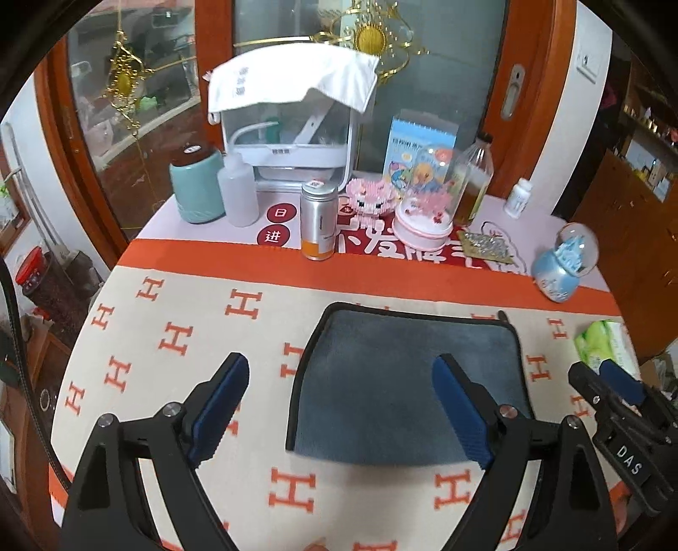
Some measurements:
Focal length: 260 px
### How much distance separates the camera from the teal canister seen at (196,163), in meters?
around 0.354 meters

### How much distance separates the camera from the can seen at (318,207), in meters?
around 0.328 meters

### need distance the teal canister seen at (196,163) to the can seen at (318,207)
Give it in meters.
around 0.236 meters

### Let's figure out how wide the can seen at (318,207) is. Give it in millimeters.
around 50 millimeters

